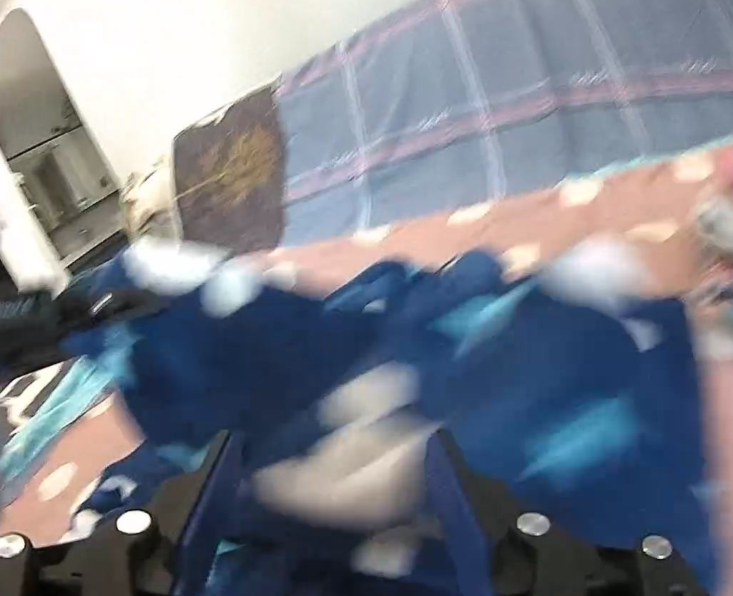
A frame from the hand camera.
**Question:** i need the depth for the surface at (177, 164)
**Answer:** roughly 4.4 ft

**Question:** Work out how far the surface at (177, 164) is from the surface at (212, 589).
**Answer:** roughly 4.7 ft

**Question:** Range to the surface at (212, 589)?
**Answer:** roughly 0.6 ft

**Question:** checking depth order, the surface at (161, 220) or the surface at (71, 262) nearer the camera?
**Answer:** the surface at (161, 220)

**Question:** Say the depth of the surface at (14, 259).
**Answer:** roughly 8.3 ft

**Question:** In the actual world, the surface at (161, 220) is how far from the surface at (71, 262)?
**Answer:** roughly 7.0 ft

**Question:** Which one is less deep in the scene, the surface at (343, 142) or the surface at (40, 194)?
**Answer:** the surface at (343, 142)

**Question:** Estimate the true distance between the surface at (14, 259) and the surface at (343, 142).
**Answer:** roughly 9.8 ft

